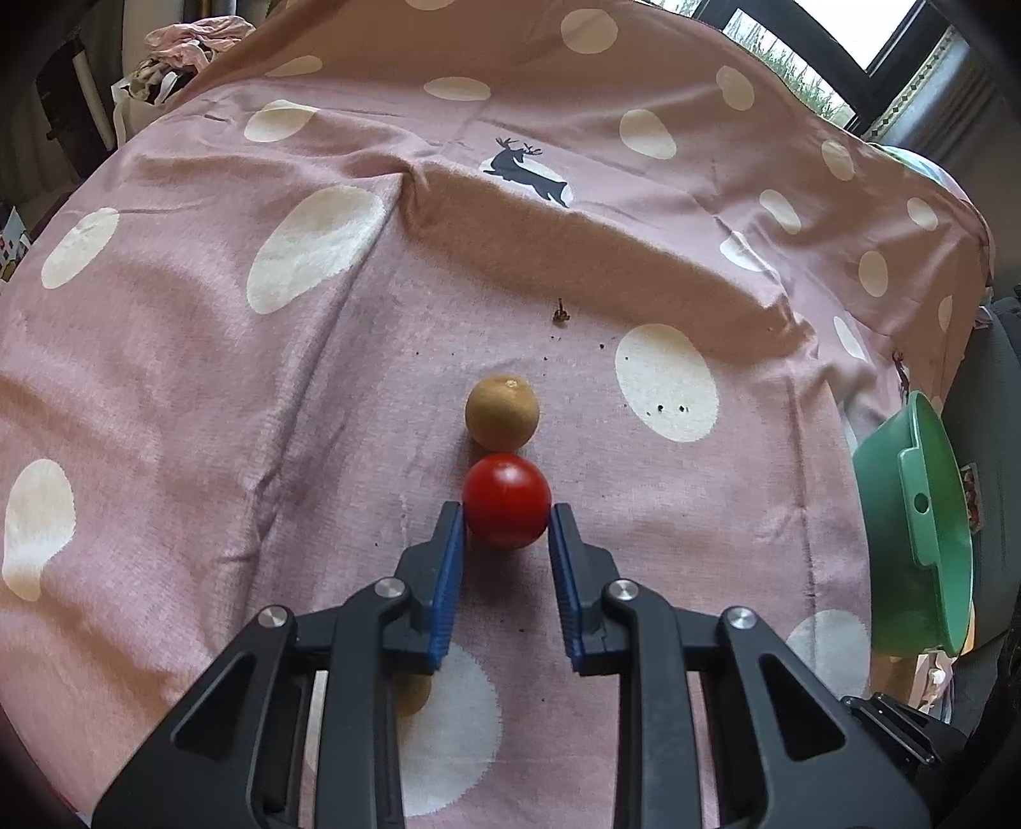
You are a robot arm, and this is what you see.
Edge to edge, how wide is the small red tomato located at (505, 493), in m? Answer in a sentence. The span of the small red tomato located at (505, 493) from edge to edge is 0.027 m.
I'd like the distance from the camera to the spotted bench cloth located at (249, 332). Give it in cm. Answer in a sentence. Along the camera's viewing axis, the spotted bench cloth located at (249, 332) is 12.4 cm out.
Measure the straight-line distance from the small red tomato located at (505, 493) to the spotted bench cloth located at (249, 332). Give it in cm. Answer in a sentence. Between the small red tomato located at (505, 493) and the spotted bench cloth located at (249, 332), the distance is 11.4 cm.
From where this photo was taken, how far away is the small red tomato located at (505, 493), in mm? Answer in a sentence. The small red tomato located at (505, 493) appears at a camera distance of 112 mm.
